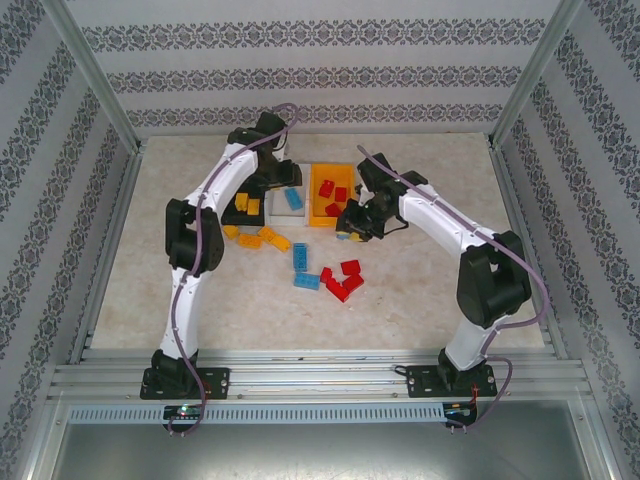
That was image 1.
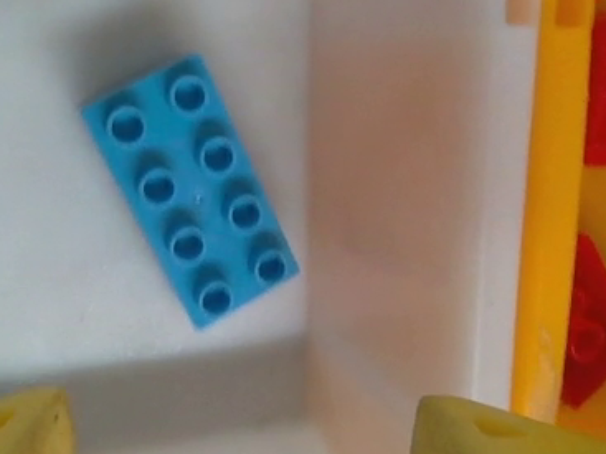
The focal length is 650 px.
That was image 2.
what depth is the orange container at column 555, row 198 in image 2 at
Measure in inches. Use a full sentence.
In camera coordinates, the orange container at column 555, row 198 in image 2 has a depth of 4.9 inches.

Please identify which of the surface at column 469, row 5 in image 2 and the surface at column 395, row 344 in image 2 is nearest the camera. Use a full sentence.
Of the surface at column 469, row 5 in image 2 and the surface at column 395, row 344 in image 2, nearest the camera position is the surface at column 469, row 5 in image 2.

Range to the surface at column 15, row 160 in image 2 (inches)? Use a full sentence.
The surface at column 15, row 160 in image 2 is at a depth of 6.2 inches.

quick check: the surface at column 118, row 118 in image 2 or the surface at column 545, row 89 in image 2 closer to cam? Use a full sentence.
In the depth comparison of the surface at column 118, row 118 in image 2 and the surface at column 545, row 89 in image 2, the closer one is the surface at column 545, row 89 in image 2.

